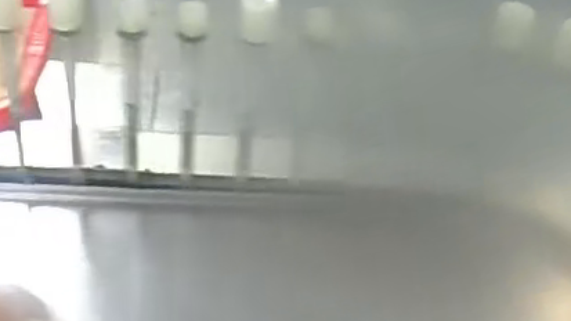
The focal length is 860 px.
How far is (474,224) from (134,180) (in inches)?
11.95

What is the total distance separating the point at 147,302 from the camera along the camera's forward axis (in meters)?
0.852

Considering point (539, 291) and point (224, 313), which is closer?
point (539, 291)

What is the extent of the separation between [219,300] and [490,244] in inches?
10.51

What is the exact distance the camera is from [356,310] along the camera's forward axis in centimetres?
83.0

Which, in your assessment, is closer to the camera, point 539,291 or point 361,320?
point 539,291

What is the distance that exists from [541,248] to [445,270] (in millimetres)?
88

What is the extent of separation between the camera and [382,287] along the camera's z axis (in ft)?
2.680

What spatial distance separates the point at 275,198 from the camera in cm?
81.7

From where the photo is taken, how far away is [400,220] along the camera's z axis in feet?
2.581

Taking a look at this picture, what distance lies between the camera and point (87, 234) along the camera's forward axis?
0.828 metres

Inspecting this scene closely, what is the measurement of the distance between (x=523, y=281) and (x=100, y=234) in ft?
1.288

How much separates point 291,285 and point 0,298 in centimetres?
54.1

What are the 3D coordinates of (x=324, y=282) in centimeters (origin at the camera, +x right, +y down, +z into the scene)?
(3.7, 11.9, 83.6)

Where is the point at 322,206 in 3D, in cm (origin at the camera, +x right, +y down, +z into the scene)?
(3.4, 4.4, 80.6)

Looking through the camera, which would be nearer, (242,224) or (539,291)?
(539,291)

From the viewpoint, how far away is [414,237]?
790 millimetres

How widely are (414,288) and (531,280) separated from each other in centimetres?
10.5

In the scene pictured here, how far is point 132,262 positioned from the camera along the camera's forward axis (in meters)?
0.842

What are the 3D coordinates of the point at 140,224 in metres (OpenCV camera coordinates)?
(-0.141, 0.063, 0.832)

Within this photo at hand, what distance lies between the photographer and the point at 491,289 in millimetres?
772
